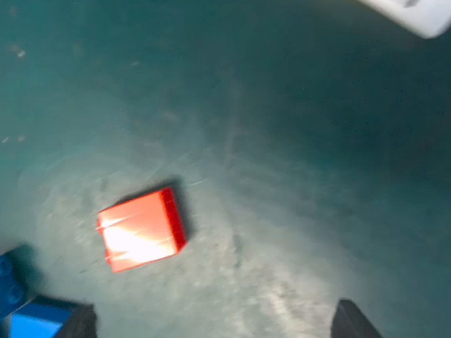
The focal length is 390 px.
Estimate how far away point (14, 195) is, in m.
0.245
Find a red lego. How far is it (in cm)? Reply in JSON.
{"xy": [139, 225], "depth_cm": 21.0}
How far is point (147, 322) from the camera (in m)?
0.222
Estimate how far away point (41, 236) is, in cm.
24.0
